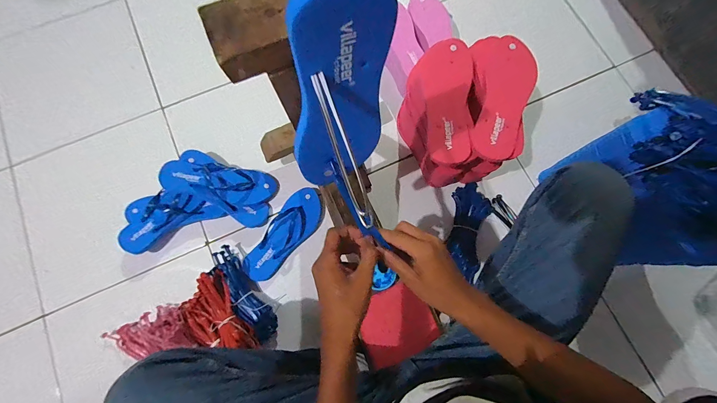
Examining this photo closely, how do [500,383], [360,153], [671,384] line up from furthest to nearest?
[671,384], [500,383], [360,153]

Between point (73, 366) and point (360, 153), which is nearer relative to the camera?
point (360, 153)

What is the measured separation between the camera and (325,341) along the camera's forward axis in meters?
0.350

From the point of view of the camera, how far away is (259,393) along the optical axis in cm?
41.1

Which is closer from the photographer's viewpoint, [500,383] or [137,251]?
[500,383]

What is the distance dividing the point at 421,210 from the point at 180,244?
0.588 m

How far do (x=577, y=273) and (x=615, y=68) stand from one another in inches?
29.01

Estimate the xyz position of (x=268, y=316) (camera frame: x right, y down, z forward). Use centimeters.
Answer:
(-19.7, 25.1, 65.9)

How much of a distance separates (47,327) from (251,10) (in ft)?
2.859

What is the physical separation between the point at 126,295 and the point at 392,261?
2.239ft

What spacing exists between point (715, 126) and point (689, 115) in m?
0.038

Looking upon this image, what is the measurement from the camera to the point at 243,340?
24.07 inches

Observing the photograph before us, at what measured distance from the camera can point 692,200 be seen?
0.443m

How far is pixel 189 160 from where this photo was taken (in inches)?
27.90

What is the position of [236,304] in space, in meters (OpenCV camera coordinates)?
(-0.259, 0.220, 0.644)

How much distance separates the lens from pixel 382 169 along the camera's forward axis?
768mm

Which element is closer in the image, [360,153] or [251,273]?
[360,153]

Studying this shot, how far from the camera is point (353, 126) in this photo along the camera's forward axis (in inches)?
12.42

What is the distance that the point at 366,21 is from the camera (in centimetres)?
20.6

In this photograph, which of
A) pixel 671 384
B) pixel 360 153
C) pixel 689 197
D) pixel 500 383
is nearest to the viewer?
pixel 360 153

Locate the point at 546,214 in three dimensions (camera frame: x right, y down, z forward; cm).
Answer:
(26.2, 1.7, 42.0)

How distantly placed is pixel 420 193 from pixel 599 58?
661mm

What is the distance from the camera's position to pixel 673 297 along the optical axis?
68.6 centimetres
